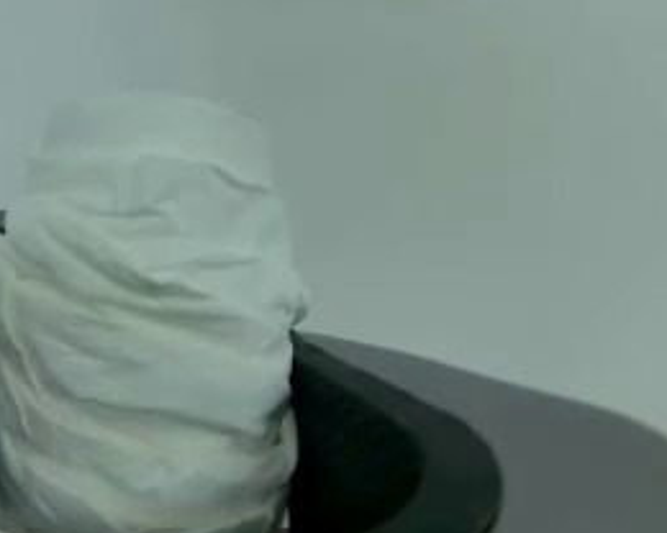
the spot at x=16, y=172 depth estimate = 26.9 centimeters.
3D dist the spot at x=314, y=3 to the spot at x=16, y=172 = 32.7 centimeters.
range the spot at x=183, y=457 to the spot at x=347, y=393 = 3.7 centimeters.
